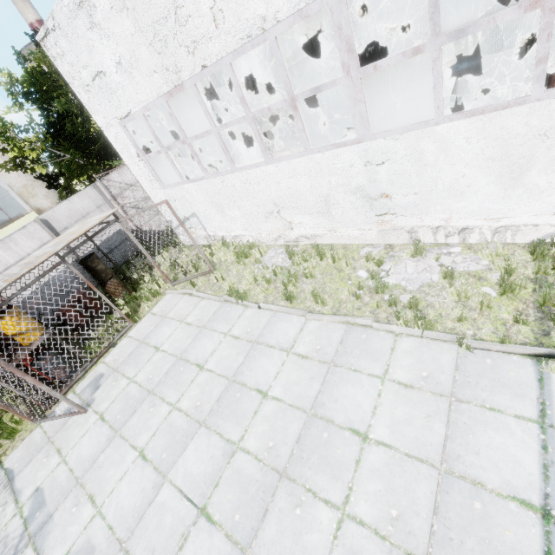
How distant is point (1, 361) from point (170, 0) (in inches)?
327

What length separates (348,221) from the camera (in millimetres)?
7566

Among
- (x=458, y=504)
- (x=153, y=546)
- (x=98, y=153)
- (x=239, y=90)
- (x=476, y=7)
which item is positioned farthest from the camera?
(x=98, y=153)

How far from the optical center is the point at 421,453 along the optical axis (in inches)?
151

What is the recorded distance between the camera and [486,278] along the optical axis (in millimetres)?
5465

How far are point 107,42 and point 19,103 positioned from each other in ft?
32.1

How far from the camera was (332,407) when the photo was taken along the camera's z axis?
4777 millimetres

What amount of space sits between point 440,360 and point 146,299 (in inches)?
366

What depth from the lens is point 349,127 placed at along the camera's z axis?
10.8 m

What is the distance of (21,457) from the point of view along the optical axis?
682cm

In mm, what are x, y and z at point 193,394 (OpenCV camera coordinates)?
(-1865, 2599, 6184)

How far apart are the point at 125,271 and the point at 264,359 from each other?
906 centimetres

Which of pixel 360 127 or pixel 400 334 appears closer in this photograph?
pixel 400 334

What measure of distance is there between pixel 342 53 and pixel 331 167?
7.17 ft

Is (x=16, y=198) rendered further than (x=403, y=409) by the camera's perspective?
Yes

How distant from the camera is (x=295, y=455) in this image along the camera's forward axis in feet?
14.6

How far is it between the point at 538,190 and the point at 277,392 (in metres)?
6.10

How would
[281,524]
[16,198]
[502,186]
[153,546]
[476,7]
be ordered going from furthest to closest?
[16,198] → [476,7] → [502,186] → [153,546] → [281,524]

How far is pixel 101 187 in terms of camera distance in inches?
526

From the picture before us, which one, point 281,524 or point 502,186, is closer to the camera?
point 281,524

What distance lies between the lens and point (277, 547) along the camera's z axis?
3686 millimetres

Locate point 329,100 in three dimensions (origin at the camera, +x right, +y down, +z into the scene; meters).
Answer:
(1.97, -6.77, 10.59)

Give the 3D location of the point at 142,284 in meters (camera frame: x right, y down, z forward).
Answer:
(-5.54, 0.27, 11.41)
